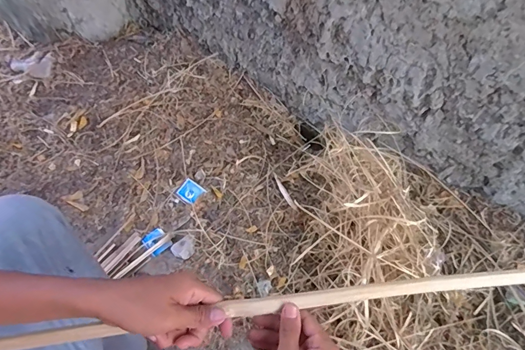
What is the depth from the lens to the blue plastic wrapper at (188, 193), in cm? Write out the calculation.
Edges: (197, 183), (182, 201)
Actual size across the view ≈ 6.5 cm
Size in pixels = √((197 - 182)² + (201 - 183)²) = 23 px
Focal length ≈ 370 px
Depth = focal length × actual size / size in pixels = 370 × 6.5 / 23 = 104.6 cm
